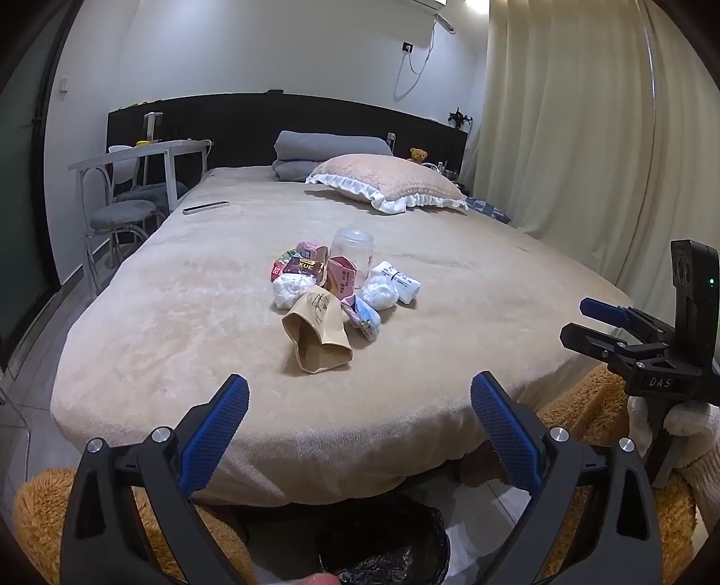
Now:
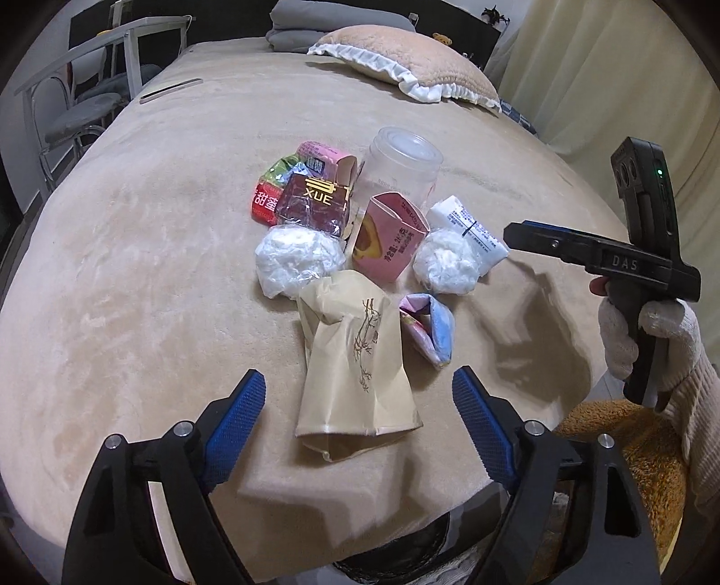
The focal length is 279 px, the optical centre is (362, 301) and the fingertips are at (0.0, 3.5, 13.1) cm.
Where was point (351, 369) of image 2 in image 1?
[310, 312]
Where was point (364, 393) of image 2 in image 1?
[317, 325]
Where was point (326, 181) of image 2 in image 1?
[311, 259]
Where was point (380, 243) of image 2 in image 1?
[336, 282]
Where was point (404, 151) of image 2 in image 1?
[350, 238]
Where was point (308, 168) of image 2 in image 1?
[301, 255]
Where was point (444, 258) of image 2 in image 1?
[371, 286]
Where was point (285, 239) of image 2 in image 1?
[287, 276]
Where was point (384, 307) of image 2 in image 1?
[331, 298]
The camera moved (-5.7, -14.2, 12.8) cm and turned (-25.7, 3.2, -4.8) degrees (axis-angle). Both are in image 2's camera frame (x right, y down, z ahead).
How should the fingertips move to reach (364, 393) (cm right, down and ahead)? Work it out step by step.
Match in image 1: (317, 325)
Lens distortion: small
Without the rotation = (317, 325) rotated by (25.7, -3.2, 4.8) degrees = (300, 190)
Shift in y = 190 − 393 = -203 px
Pixels from centre = 190 − 301 = -111 px
Depth = (focal length × move down − pixels from centre × move ahead) ÷ shift = (279 × (-14.2) − (-111) × 12.8) ÷ (-203) = (-3961.8 − (-1420.8)) ÷ (-203) = -2541 ÷ (-203) = 12.5 cm
Right of the camera ≈ 0.1 cm
Down from the camera ≈ 4.3 cm
Offset = (right, down, depth) − fingertips = (0.1, 4.3, 12.5) − (0.0, 3.5, 13.1) = (0.1, 0.8, -0.6) cm
Between the fingers? yes
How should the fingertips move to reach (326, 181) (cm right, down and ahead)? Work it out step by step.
Match in image 1: (311, 259)
Lens distortion: too large to triangulate
Depth by eye ≈ 21.0 cm
Right of the camera ≈ -2.9 cm
Down from the camera ≈ -9.7 cm
Offset = (right, down, depth) − fingertips = (-2.9, -9.7, 21.0) − (0.0, 3.5, 13.1) = (-2.9, -13.2, 7.9) cm
Between the fingers? no
